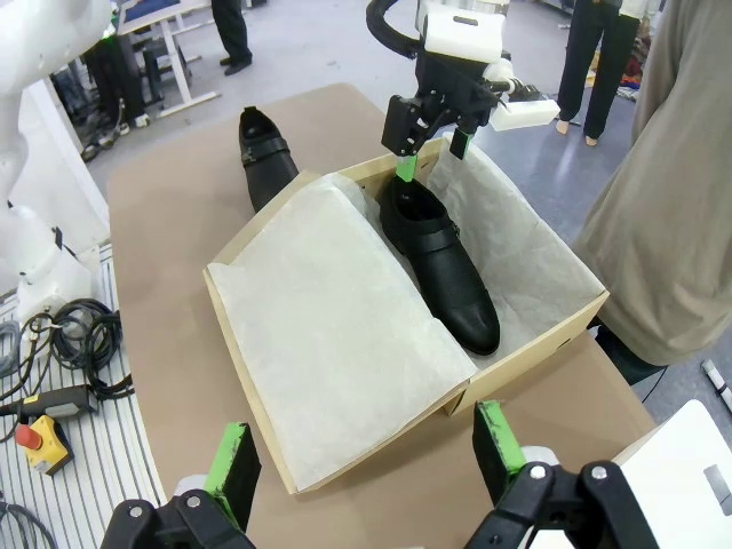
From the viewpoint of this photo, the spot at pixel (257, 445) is 18.3 inches away.
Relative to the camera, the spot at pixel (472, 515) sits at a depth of 15.2 inches.
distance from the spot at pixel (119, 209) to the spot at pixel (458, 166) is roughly 27.0 inches
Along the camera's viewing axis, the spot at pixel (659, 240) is 16.3 inches out.
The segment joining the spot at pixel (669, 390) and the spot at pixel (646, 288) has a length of 38.8 inches.
